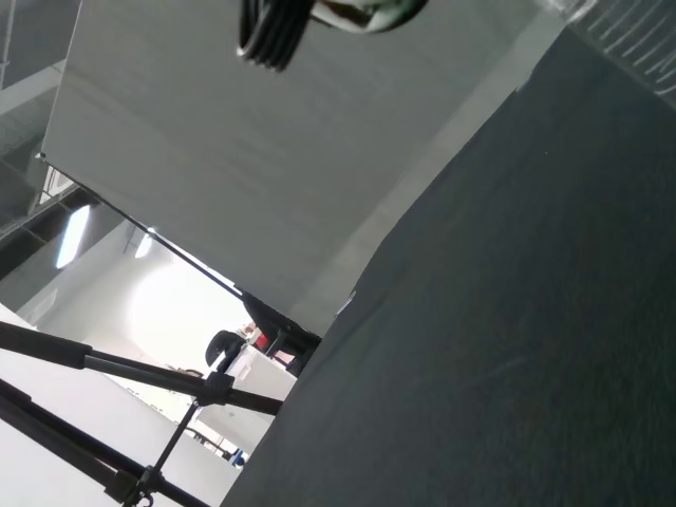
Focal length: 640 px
### The surface at (189, 223) vs the surface at (125, 332): is the first one nearer the camera?
yes

### Which lies at a shorter distance from the camera: the surface at (222, 206) or the surface at (471, 173)?
the surface at (471, 173)

### what's the gap in depth from the surface at (634, 394) to the surface at (315, 285)
Round it.
2.2 m

### How far back from the lens is the surface at (456, 91)? Round it.
1.7 m

